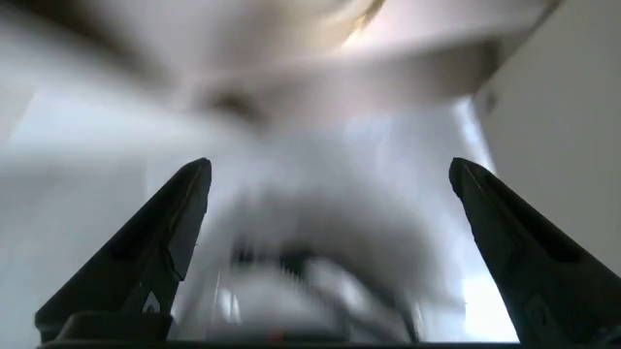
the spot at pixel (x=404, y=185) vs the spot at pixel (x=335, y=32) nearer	The spot at pixel (x=335, y=32).
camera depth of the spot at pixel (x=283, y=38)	0.365 m.
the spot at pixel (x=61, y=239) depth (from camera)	0.657 m.
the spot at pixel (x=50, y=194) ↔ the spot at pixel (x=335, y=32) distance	0.653 m.
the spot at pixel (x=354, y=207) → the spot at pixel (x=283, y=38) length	0.478 m.
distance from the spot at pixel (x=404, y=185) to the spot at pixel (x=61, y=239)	0.745 m.
